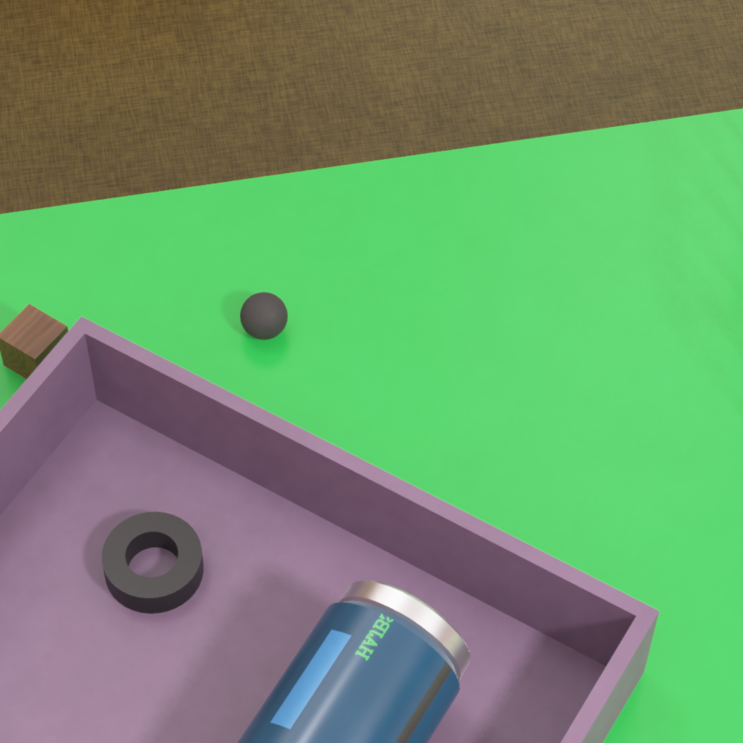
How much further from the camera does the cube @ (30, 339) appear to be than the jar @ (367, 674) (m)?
0.22 m

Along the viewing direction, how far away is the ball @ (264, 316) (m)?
1.33 m

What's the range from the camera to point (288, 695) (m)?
1.09 m

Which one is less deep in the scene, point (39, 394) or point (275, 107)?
point (39, 394)

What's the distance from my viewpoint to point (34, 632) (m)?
1.22 m

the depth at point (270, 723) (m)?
1.09 m

